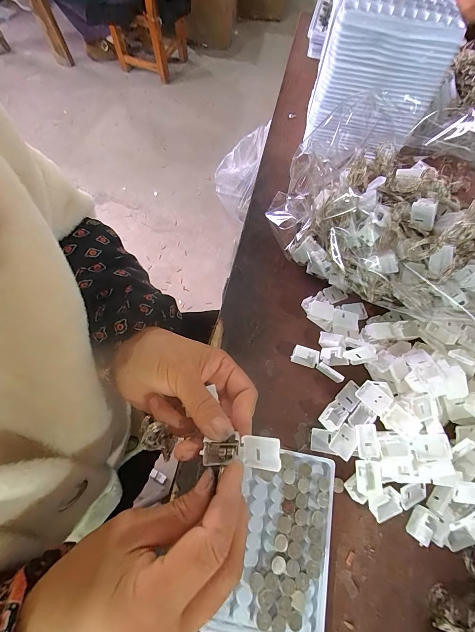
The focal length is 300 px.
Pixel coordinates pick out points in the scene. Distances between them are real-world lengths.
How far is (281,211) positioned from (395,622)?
39.4 centimetres

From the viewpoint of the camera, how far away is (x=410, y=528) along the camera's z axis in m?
0.260

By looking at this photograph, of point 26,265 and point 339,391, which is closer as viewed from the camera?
point 26,265

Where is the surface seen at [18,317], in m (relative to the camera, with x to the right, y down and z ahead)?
(-0.139, -0.001, 0.199)

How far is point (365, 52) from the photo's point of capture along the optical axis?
0.916ft

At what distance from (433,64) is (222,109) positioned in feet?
4.616

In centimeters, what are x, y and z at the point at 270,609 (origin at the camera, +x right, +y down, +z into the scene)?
(2.7, 22.2, 24.5)

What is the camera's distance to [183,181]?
1263 mm

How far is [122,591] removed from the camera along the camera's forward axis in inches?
6.05

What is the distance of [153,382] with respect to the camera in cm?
23.2

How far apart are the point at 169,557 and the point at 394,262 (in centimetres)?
26.4

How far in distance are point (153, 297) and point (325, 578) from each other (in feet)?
0.892

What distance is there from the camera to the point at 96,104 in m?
1.384

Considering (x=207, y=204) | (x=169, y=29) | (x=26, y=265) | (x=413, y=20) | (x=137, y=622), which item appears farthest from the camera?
(x=169, y=29)

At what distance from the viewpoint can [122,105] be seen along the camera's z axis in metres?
1.365

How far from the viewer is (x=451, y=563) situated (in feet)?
0.847

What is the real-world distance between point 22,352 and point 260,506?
0.223 metres

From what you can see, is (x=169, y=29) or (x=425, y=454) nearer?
(x=425, y=454)

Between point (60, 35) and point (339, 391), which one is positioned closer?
point (339, 391)

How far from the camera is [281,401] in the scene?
301mm

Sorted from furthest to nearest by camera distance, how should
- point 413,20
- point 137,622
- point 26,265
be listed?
point 413,20
point 26,265
point 137,622

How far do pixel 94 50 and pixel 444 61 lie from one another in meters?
1.930

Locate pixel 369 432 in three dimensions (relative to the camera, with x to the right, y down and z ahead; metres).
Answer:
(0.120, 0.103, 0.269)
